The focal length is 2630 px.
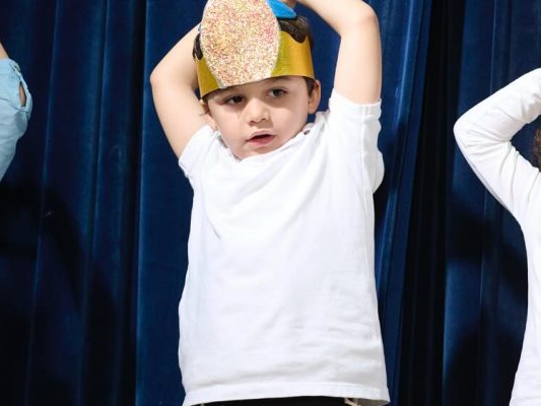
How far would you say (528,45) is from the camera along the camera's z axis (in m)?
4.55

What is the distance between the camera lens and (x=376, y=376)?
3.90 meters

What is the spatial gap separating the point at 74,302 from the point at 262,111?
45.0 inches

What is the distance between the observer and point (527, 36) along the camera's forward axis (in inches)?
179

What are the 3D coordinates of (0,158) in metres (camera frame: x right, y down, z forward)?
(-0.48, -0.08, 4.73)

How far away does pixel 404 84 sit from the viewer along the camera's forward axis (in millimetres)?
4505

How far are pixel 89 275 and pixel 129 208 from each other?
5.9 inches

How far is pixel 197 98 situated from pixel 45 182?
2.12 feet

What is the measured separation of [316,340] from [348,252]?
0.19 metres

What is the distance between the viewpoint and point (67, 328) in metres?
5.10

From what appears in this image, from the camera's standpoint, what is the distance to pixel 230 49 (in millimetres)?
4079

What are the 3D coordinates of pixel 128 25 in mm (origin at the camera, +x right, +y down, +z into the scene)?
(-277, -345, 5133)

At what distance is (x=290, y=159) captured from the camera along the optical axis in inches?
160

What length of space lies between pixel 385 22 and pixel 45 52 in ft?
3.40

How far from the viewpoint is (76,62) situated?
5181 millimetres

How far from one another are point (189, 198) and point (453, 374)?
2.29 ft

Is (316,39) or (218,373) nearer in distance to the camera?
(218,373)

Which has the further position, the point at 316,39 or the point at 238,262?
the point at 316,39

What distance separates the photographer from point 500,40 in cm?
455

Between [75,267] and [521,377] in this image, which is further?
[75,267]

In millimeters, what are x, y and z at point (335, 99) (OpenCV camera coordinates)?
(102, -161, 4119)
